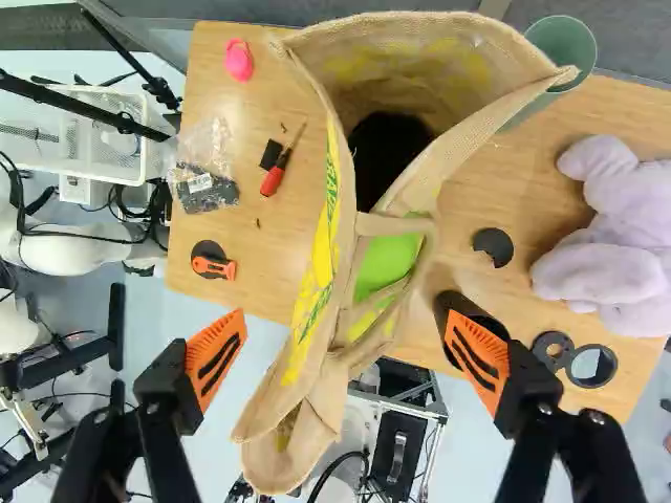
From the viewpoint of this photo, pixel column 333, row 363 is 0.251m away.
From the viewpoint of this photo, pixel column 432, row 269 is 0.504m away.
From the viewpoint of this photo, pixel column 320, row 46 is 0.199m away.
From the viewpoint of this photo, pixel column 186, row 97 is 0.541m away.
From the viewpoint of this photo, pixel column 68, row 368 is 1.286m away.
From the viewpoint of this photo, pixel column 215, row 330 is 0.110m away.
